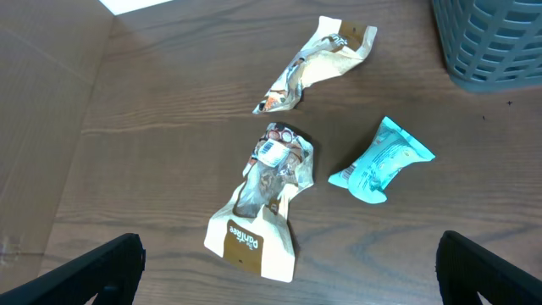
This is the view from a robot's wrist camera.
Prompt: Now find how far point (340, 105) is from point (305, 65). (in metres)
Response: 0.086 m

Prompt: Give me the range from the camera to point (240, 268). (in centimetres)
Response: 40.8 cm

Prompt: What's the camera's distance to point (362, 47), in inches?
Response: 16.3 in

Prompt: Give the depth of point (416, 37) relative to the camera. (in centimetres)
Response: 44.6 cm

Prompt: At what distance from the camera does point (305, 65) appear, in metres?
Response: 0.435 m

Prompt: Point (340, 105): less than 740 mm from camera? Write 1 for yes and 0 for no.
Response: 1

